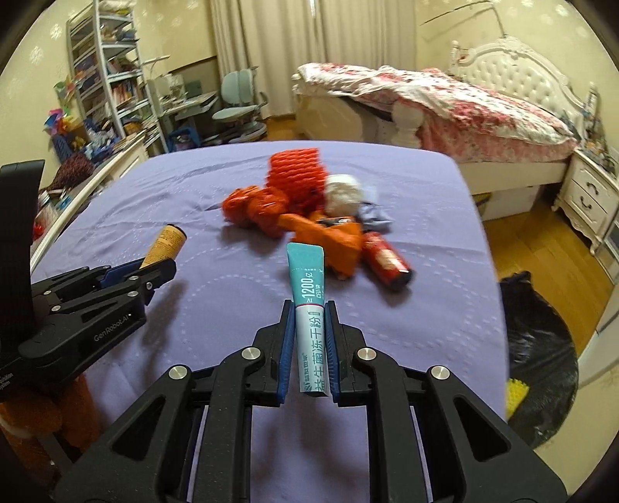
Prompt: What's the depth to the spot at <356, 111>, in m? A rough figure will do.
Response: roughly 0.83 m

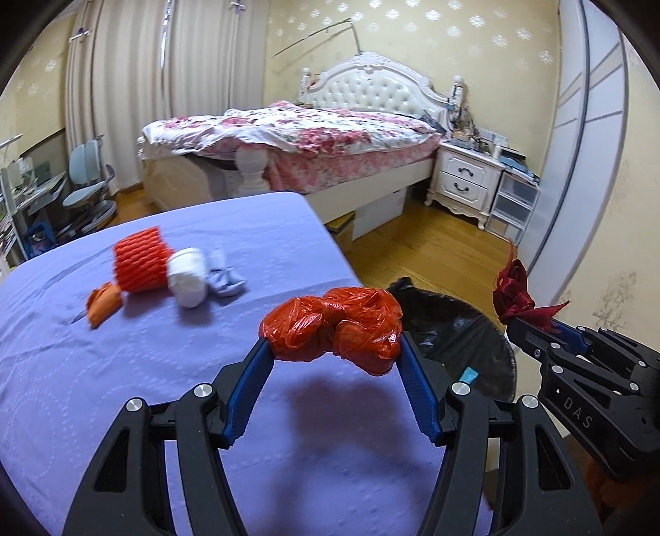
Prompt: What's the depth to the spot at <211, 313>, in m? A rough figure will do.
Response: roughly 0.20 m

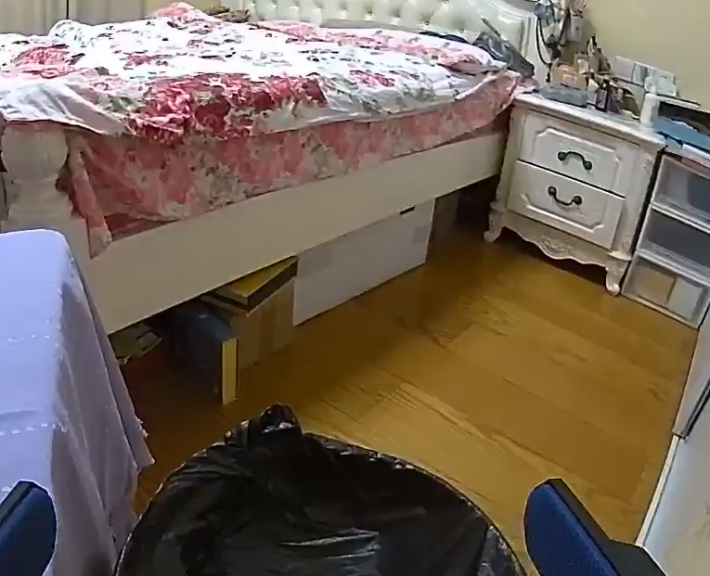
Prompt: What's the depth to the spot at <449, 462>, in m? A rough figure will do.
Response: roughly 1.07 m

